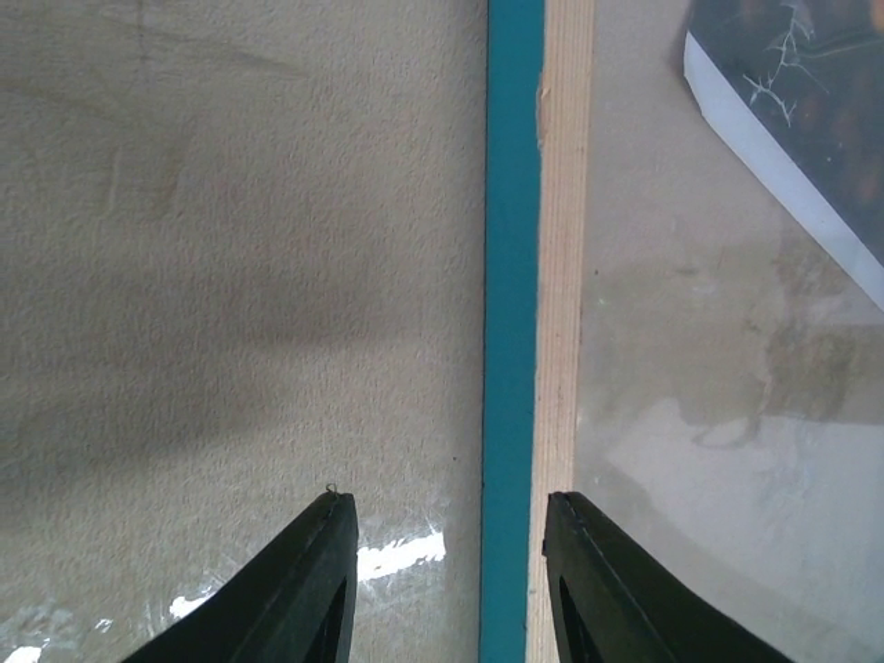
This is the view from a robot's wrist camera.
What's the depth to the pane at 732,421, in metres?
0.20 m

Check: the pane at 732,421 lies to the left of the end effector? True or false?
false

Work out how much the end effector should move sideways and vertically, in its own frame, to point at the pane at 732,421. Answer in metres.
right by 0.11 m, down by 0.05 m

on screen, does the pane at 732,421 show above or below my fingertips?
above

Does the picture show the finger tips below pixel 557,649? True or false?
false

